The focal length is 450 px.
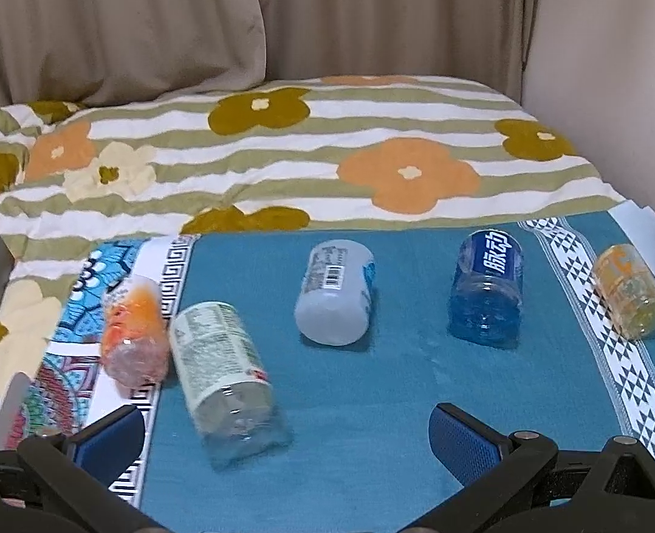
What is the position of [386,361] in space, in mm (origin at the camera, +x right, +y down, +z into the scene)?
(49, 77, 365)

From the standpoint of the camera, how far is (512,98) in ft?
4.64

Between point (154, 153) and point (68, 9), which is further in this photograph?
point (68, 9)

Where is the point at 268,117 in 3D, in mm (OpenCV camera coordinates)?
(-141, -372, 1082)

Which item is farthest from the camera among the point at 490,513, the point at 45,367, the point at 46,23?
the point at 46,23

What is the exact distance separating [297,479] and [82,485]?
0.25m

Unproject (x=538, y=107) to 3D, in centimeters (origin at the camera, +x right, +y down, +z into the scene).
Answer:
(70.4, -53.5, 132.8)

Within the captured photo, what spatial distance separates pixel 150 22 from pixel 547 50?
1.23m

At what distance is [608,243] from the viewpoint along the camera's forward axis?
476 millimetres

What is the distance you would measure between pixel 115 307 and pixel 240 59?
3.713 feet

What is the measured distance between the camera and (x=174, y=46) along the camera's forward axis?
1243mm

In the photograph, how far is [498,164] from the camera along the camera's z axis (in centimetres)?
93.7

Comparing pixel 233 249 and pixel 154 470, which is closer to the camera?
pixel 154 470

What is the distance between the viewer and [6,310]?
65.1cm

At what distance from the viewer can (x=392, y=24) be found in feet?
4.39

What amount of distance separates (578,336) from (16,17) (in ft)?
5.38

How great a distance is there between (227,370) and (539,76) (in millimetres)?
1433

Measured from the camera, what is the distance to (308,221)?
80.6 cm

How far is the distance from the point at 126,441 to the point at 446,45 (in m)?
1.60

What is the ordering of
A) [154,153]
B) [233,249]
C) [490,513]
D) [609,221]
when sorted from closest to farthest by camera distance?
1. [490,513]
2. [233,249]
3. [609,221]
4. [154,153]

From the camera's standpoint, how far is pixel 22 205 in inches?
35.04

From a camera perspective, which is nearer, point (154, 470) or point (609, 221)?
point (154, 470)

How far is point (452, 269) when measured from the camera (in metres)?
0.45
